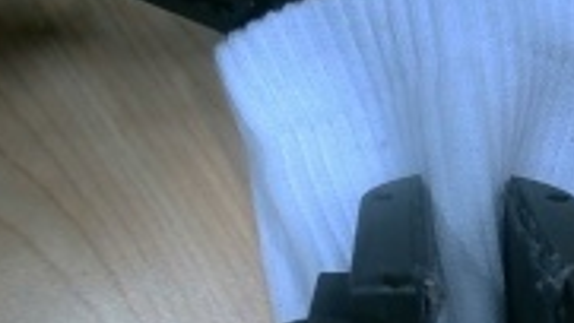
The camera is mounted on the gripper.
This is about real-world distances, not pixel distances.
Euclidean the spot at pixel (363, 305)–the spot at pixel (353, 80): 4.4 centimeters
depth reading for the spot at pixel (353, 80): 10.5 centimeters
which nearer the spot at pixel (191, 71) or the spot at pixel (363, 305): the spot at pixel (363, 305)
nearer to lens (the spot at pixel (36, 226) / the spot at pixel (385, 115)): the spot at pixel (385, 115)
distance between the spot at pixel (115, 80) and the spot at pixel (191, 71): 1.6 centimeters
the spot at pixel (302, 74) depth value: 10.6 centimeters
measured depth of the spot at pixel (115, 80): 14.5 centimeters
